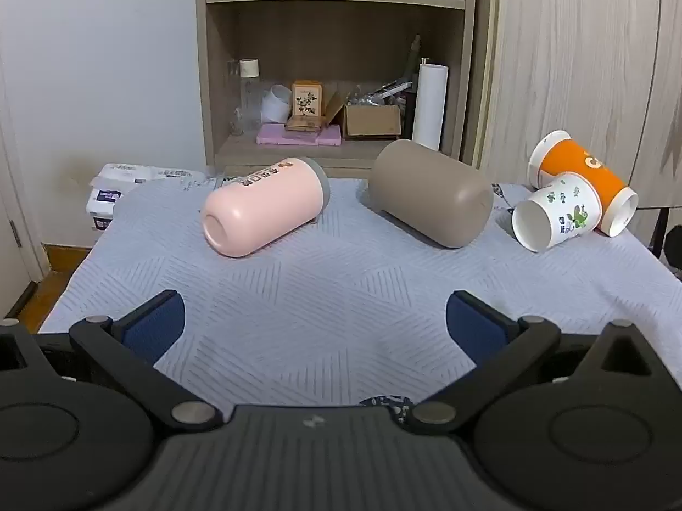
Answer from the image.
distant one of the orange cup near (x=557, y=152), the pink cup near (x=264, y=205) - the orange cup
